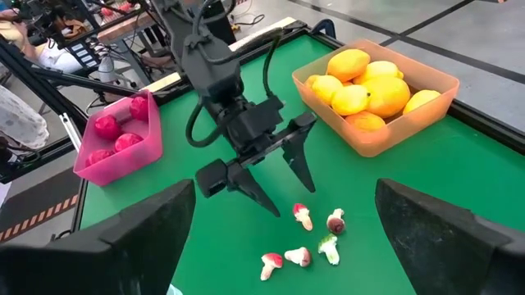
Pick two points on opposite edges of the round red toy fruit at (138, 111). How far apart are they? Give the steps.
Real span ≈ 6.2 cm
Edge pixels: (138, 97), (138, 119)
Span in pixels = 119 - 97 = 22 px
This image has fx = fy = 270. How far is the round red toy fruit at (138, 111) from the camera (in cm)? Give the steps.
Depth = focal length * real span / span in pixels = 270 * 6.2 / 22 = 76.1 cm
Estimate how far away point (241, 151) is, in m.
0.355
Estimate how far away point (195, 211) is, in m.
0.485
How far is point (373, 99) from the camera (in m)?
0.446
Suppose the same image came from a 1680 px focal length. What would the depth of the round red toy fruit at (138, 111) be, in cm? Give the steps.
Depth = focal length * real span / span in pixels = 1680 * 6.2 / 22 = 473.5 cm
